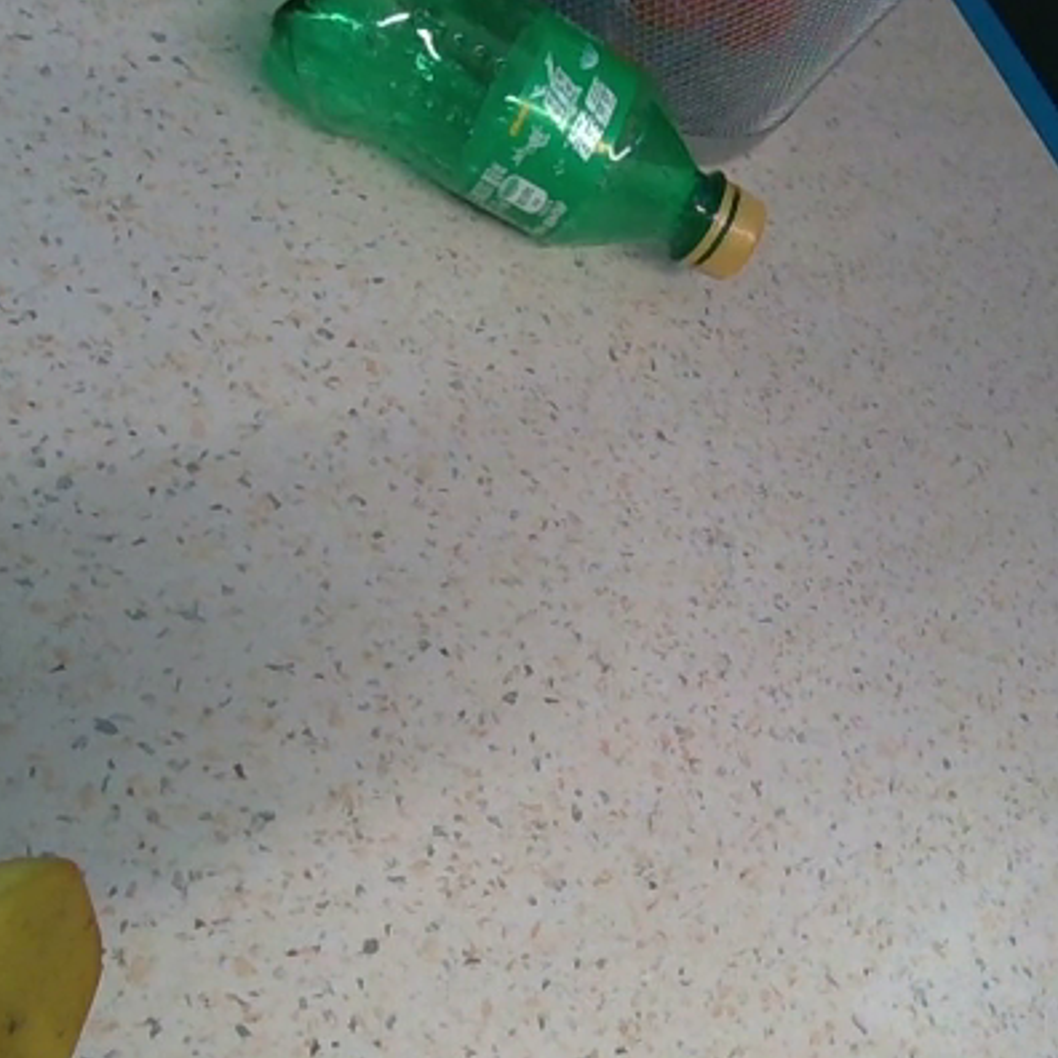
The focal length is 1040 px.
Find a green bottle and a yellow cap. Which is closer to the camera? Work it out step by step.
Green bottle: at (412, 54), depth: about 28.9 cm
Yellow cap: at (728, 247), depth: about 34.1 cm
Comparison: 28.9 < 34.1
Answer: green bottle
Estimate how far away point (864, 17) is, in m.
0.360
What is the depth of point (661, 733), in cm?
29.1
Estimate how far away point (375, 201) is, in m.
0.320
